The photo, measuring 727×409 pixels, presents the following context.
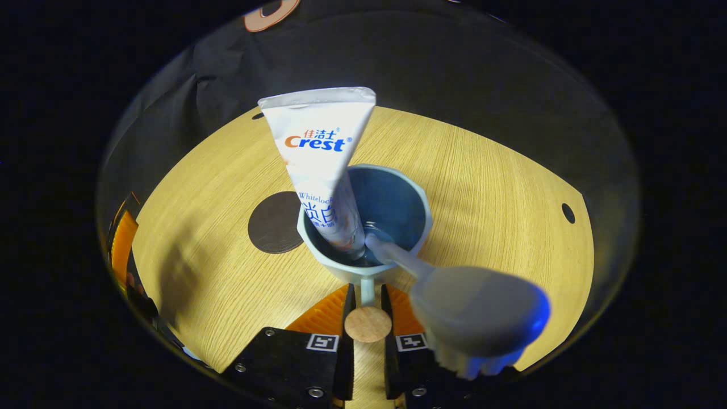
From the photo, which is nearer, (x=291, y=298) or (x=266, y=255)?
(x=291, y=298)

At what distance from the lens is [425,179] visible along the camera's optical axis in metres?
0.254

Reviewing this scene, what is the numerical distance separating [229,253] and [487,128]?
53.2cm

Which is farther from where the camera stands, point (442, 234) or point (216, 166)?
point (216, 166)

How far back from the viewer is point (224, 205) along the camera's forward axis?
24.1 centimetres

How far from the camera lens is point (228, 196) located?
251 millimetres

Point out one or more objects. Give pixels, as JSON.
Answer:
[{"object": "cup", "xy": [363, 218]}]

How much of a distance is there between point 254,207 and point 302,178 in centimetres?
20.4

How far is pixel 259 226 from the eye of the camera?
0.218m

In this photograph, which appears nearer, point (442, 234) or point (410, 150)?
point (442, 234)

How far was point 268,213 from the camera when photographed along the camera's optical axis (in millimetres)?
229

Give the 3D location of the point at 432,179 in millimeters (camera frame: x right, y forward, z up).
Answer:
(101, 254, 51)

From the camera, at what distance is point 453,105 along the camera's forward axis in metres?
0.285

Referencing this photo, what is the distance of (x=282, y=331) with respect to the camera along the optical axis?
0.066 m

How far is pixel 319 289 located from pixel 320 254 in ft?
0.319

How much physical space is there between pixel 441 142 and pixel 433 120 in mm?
103

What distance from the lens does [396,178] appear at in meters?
0.136

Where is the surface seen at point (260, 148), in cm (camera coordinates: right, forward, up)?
(-21.8, 31.9, 14.7)
